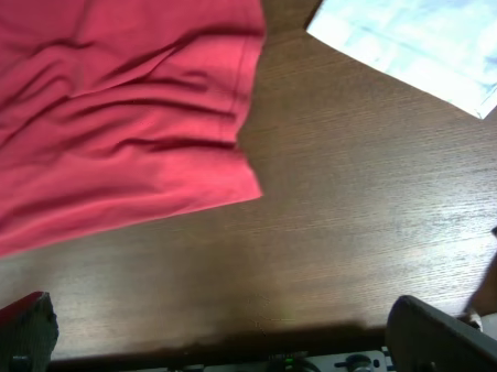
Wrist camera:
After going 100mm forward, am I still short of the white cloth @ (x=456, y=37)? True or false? True
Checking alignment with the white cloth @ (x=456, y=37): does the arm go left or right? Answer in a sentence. Relative to the gripper, the white cloth @ (x=456, y=37) is on the right.
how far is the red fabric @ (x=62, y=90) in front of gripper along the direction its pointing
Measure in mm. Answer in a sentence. Depth-wise, along the approach, the red fabric @ (x=62, y=90) lies in front of the fingers by 297mm.
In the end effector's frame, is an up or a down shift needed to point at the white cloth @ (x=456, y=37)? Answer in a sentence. To aim directly at the white cloth @ (x=456, y=37), the end effector must shift, in its own frame, up.
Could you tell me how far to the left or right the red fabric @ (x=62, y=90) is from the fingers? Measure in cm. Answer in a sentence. The TCP must translate sideways to align with the red fabric @ (x=62, y=90), by 17cm left.
